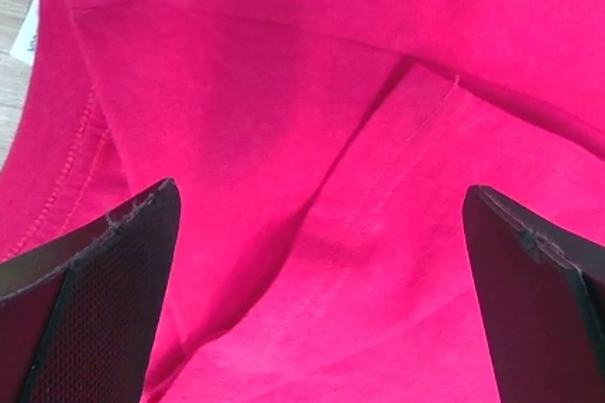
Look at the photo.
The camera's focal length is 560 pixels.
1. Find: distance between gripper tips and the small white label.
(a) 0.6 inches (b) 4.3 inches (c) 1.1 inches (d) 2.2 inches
b
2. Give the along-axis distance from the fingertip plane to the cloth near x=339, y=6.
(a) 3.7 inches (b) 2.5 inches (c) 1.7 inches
b
